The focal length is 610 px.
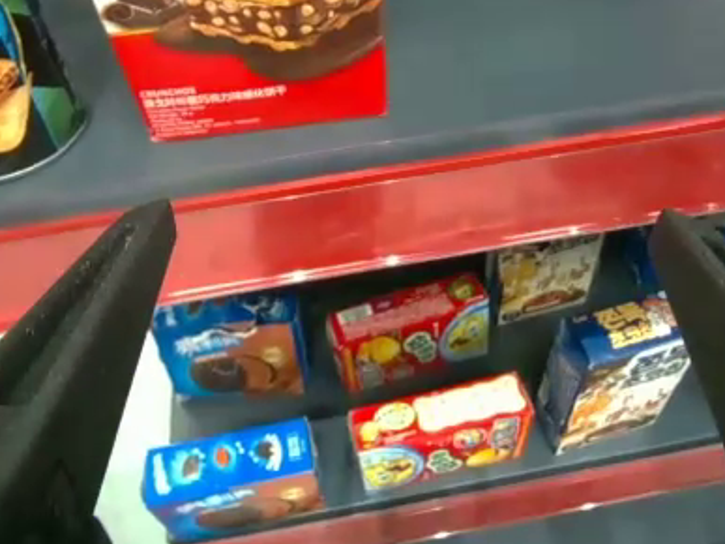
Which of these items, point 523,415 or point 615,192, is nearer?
point 615,192

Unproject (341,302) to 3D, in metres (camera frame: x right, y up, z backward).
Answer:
(-0.019, -0.030, -0.591)

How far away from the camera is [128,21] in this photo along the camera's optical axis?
20.2cm

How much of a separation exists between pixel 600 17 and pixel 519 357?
15.85 inches

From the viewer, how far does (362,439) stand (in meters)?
0.492

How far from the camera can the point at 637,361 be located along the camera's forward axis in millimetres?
468

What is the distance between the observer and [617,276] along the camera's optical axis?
2.251ft

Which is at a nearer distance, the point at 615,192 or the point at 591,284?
the point at 615,192

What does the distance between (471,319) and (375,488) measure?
0.577 ft

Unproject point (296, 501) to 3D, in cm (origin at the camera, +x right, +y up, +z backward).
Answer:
(-5.5, -19.2, -51.4)

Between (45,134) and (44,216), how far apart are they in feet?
0.107

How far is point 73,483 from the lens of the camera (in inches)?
3.33

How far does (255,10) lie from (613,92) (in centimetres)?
14.4

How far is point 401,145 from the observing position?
232mm

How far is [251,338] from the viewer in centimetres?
57.1

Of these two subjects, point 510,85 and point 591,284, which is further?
point 591,284

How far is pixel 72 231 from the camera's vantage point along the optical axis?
223mm
